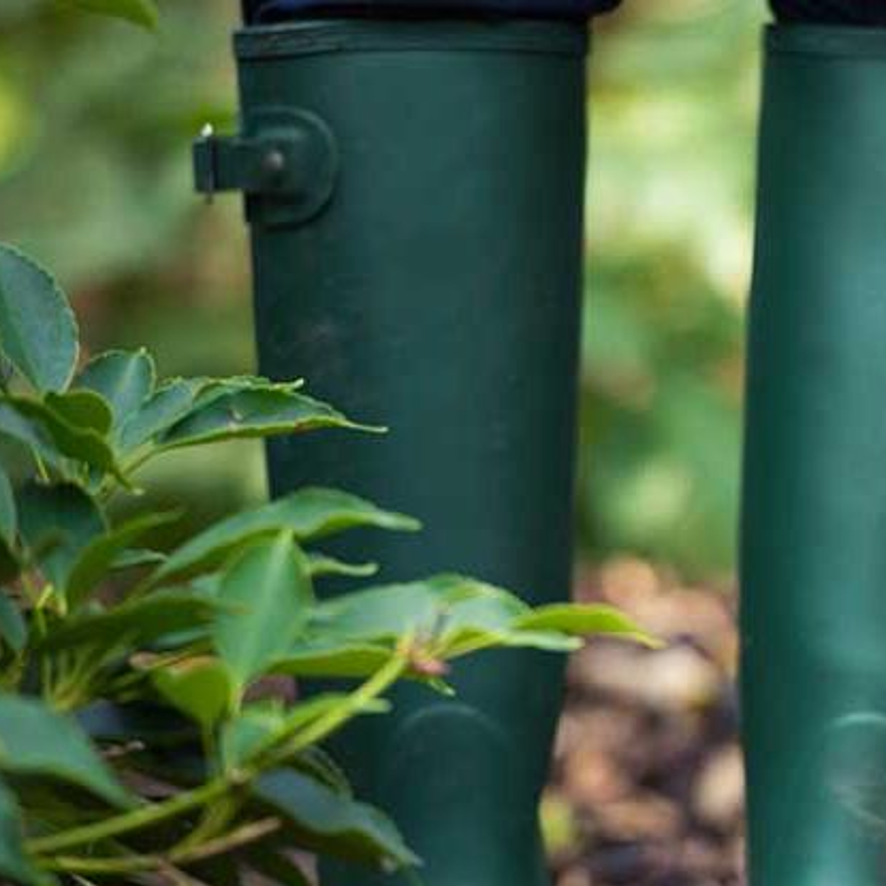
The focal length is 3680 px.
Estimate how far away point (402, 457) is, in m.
1.31
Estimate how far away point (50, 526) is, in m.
1.05
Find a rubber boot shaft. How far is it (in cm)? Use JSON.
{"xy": [492, 507], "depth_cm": 132.5}
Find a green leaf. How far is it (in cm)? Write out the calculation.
Location: (276, 517)
Edges: (154, 573), (410, 517)
Span in pixels = sqrt((410 - 154)**2 + (573 - 517)**2) = 262 px
Real span ~ 7.5 cm
Distance = focal length * real span / span in pixels = 3680 * 7.5 / 262 = 105.3 cm
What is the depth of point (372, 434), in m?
1.32
